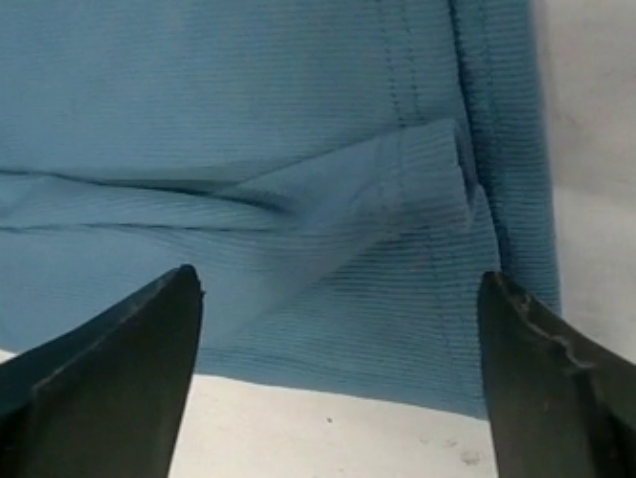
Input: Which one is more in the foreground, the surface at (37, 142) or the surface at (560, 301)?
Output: surface at (560, 301)
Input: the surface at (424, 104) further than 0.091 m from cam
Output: yes
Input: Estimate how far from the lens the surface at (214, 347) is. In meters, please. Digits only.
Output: 0.240
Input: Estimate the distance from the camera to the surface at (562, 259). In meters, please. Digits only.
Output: 0.178
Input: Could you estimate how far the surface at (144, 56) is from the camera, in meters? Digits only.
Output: 0.201
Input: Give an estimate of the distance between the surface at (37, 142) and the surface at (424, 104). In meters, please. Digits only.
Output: 0.133
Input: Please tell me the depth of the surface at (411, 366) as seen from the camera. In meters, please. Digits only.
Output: 0.210
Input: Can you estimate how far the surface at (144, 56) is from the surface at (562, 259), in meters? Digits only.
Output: 0.121
